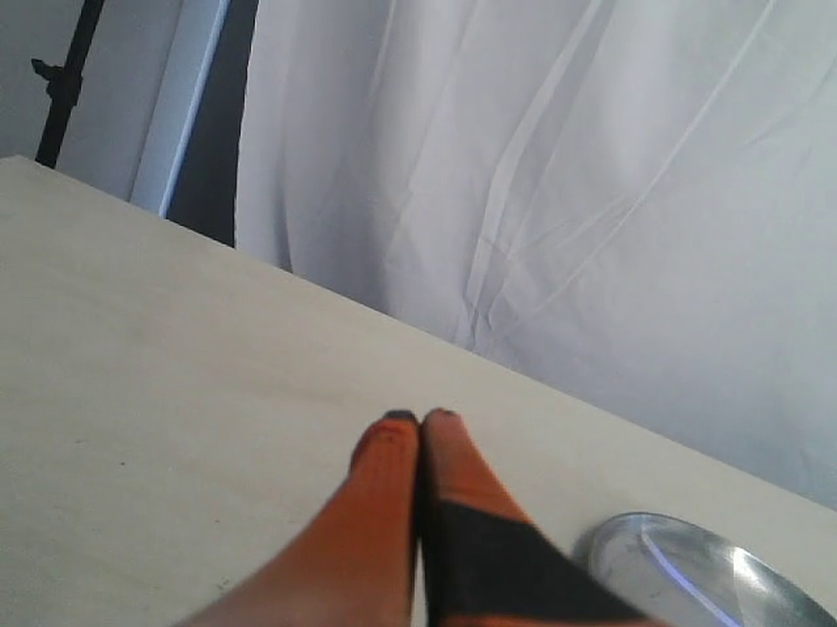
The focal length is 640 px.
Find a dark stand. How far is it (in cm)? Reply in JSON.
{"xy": [64, 77], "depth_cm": 77.3}
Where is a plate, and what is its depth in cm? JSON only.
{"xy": [627, 554], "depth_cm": 50.9}
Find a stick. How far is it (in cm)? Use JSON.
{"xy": [689, 591], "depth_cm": 50.4}
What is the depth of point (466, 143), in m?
0.813
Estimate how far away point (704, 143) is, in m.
0.793
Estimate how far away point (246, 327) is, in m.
0.574
